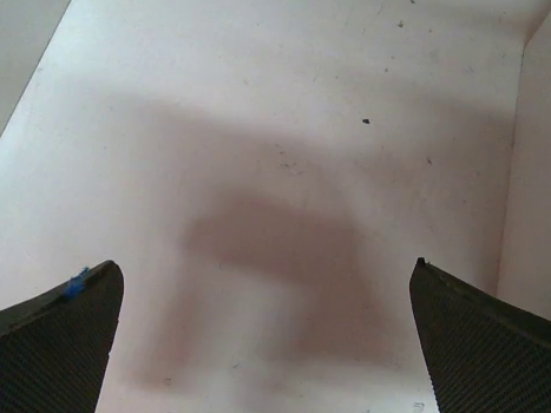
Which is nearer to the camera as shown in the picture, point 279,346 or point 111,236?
point 279,346

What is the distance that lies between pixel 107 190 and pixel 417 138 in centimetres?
14.2

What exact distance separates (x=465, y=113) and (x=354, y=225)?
2.98 inches

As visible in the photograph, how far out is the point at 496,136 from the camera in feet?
0.685

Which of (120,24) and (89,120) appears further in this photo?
(120,24)

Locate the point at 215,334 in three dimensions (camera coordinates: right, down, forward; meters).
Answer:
(-0.024, 0.051, 0.184)

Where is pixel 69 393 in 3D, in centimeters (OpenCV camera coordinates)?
(-5.0, 4.5, 11.0)

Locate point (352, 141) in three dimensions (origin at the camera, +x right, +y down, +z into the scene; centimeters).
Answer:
(3.5, -3.0, 21.2)

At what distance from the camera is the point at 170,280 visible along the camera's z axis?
0.632 ft

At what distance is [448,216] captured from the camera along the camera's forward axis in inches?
7.74

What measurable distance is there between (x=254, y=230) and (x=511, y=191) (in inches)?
4.24

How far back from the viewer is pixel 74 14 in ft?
0.814

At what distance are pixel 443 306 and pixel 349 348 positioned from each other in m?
0.067

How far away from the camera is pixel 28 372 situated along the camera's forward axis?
93mm

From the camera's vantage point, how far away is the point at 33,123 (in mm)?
225

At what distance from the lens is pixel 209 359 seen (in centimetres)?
18.0

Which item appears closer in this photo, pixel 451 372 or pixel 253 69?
pixel 451 372

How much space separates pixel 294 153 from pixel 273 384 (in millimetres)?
99

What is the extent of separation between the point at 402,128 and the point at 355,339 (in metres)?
0.097

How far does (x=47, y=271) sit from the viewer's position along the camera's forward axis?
197mm

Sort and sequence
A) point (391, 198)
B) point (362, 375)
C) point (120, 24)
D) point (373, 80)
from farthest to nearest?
point (120, 24) > point (373, 80) > point (391, 198) > point (362, 375)

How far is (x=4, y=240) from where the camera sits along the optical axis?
7.99 inches

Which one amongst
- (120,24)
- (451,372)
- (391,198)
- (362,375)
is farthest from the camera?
(120,24)
